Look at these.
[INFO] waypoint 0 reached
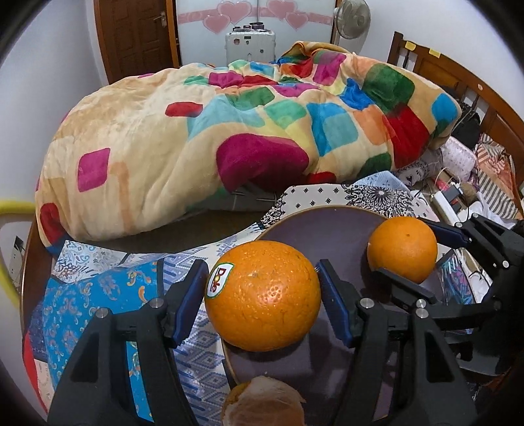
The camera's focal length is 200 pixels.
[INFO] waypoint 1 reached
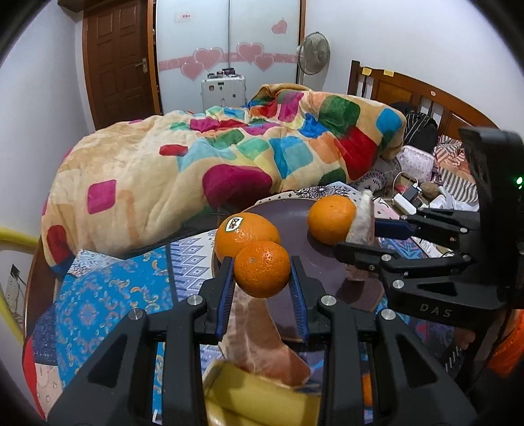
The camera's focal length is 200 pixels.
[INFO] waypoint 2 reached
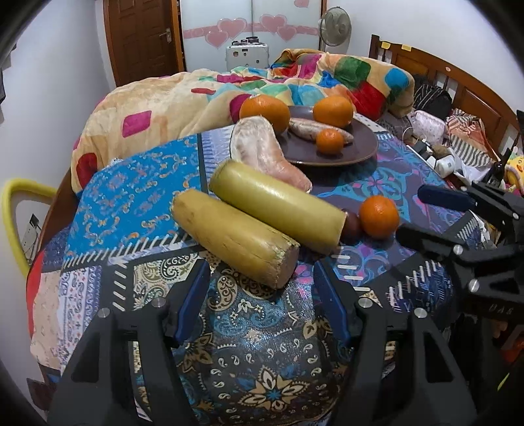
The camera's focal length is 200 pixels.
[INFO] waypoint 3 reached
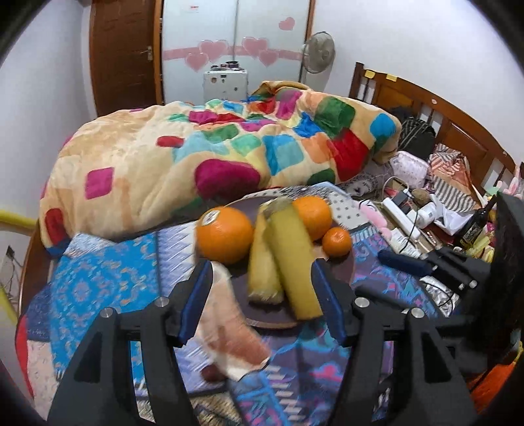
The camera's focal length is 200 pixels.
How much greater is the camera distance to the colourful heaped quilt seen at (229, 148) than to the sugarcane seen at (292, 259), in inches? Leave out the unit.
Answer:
14.1
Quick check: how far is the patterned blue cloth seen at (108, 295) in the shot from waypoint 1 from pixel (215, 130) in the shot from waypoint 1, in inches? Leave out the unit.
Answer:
28.6
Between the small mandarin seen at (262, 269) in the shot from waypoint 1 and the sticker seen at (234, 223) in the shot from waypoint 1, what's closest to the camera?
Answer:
small mandarin
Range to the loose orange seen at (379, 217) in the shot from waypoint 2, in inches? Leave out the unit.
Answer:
5.3
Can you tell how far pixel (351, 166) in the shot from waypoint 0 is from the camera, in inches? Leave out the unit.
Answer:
14.8
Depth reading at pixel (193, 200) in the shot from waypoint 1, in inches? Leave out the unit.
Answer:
15.2
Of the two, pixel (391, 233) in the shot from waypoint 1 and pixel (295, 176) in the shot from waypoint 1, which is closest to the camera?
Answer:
pixel (391, 233) in the shot from waypoint 1
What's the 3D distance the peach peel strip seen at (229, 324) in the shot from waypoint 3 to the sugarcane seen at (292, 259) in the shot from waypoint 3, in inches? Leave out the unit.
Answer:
3.2
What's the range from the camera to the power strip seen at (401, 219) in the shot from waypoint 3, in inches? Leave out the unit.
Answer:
21.9
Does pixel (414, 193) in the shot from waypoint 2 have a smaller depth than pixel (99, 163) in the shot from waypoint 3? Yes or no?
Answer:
yes
